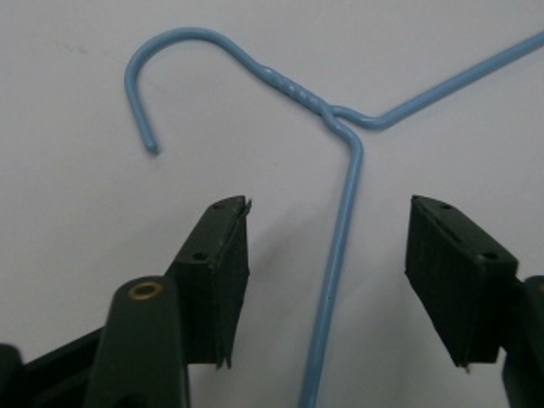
1. What's the camera depth reading for point (381, 213)? Answer in a sentence.
Point (381, 213) sits 5.0 inches from the camera.
2. Can you estimate how far point (289, 179) is from point (383, 366)? Answer in a sentence.
The straight-line distance between point (383, 366) and point (289, 179) is 2.7 inches.
3. From the camera's point of view, is point (313, 43) or point (383, 366) farther away? Answer in a sentence.
For point (383, 366) versus point (313, 43), the deeper object is point (313, 43).
